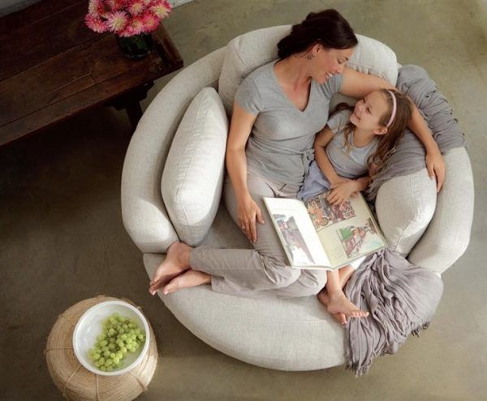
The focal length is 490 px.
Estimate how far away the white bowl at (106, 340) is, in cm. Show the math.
Edges: (71, 338), (150, 338)
Physical span ≈ 27.1 cm
Span in the image = 150 - 71 = 79 px
Distance = focal length × physical span / span in the image = 490 × 27.1 / 79 = 168.1 cm
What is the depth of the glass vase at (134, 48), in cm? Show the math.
Edges: (117, 44), (152, 44)
Physical span ≈ 13.9 cm
Span in the image = 152 - 117 = 35 px
Distance = focal length × physical span / span in the image = 490 × 13.9 / 35 = 194.6 cm
